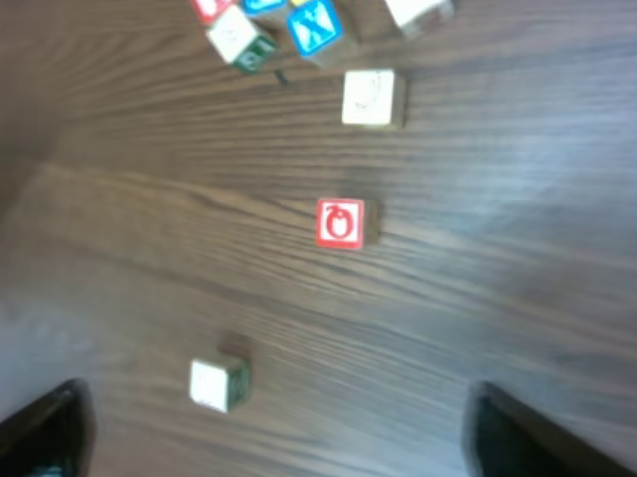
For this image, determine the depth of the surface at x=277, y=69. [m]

0.347 meters

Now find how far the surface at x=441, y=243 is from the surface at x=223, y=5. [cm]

21.6 centimeters

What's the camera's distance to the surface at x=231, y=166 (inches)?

14.5 inches

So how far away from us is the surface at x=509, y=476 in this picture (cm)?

8.4 centimeters

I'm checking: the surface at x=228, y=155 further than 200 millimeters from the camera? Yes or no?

yes

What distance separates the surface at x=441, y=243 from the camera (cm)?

30.8 centimeters

